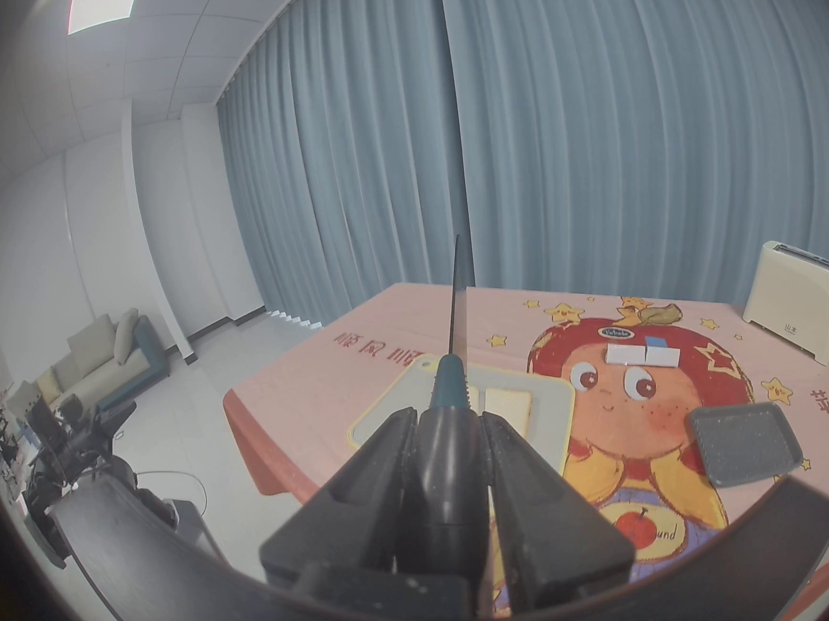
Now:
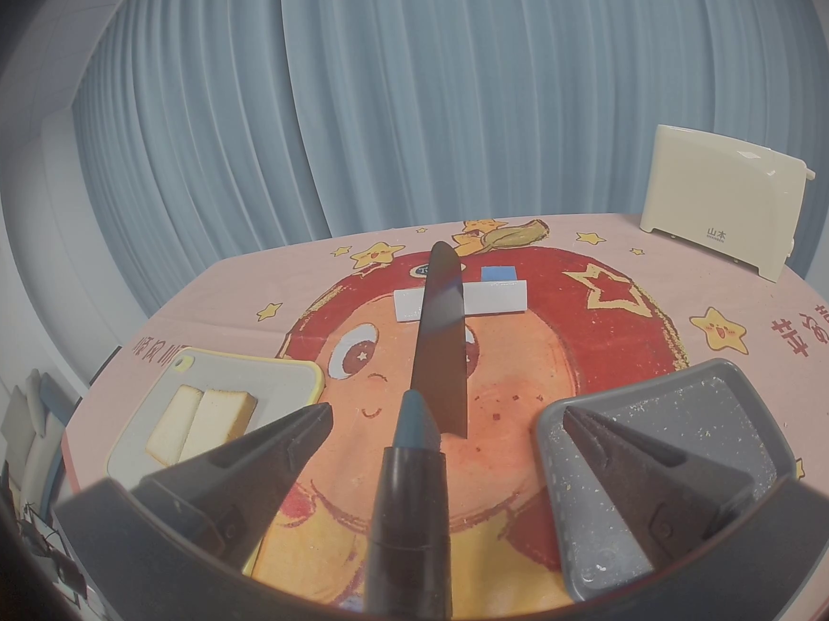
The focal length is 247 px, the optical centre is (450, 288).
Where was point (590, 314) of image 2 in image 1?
[709, 373]
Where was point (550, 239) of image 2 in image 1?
[683, 322]
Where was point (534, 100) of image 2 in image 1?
[665, 187]
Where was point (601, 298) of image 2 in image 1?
[715, 365]
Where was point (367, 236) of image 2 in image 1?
[548, 296]
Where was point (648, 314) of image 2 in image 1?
[739, 377]
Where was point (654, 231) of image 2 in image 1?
[751, 322]
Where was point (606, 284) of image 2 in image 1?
[717, 357]
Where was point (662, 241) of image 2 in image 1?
[755, 330]
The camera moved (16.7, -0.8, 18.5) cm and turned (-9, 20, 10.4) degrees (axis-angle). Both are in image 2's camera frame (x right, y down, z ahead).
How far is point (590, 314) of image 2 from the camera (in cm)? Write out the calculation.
In image 1: (709, 373)
Lens distortion: too large to triangulate
Estimated depth ≈ 19.5 cm
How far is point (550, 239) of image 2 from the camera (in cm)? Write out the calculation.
In image 1: (683, 322)
Lens distortion: too large to triangulate
Estimated depth ≈ 32.1 cm
